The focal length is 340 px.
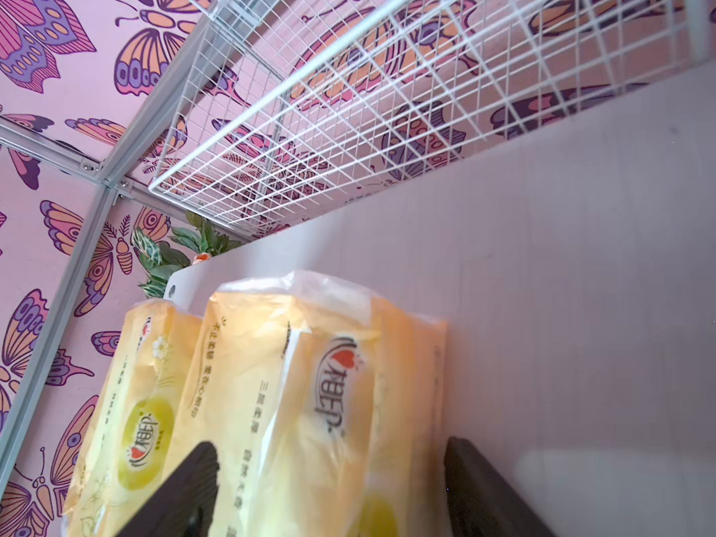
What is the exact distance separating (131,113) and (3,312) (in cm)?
38.8

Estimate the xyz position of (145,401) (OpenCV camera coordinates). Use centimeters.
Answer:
(-10.3, 6.0, 15.8)

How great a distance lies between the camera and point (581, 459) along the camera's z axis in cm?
8.3

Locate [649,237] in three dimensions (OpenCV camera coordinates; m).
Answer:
(0.069, -0.007, 0.087)

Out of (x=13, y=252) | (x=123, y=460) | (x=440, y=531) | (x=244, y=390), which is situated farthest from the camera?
(x=13, y=252)

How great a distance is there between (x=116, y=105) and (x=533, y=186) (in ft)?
1.869

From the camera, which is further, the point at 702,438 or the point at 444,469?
the point at 444,469

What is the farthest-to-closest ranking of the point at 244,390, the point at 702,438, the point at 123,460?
the point at 123,460 > the point at 244,390 > the point at 702,438

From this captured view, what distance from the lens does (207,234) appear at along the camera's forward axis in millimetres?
501

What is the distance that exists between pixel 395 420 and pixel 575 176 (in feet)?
0.266

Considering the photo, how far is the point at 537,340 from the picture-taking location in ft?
0.315

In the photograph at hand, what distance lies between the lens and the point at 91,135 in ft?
1.765

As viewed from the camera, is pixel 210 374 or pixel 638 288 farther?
pixel 210 374

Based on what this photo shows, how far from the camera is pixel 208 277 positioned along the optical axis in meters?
0.259

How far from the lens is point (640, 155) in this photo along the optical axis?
94 mm

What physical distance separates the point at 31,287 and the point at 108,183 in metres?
0.215

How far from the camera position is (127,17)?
1.117 ft

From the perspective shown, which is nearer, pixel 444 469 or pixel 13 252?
pixel 444 469

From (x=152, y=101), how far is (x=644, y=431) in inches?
19.82

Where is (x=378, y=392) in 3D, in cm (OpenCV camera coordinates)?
(0.4, 2.8, 8.2)

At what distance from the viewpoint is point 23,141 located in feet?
1.785

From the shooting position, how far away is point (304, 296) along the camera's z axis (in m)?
0.111

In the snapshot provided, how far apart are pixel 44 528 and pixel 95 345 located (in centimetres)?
29.3
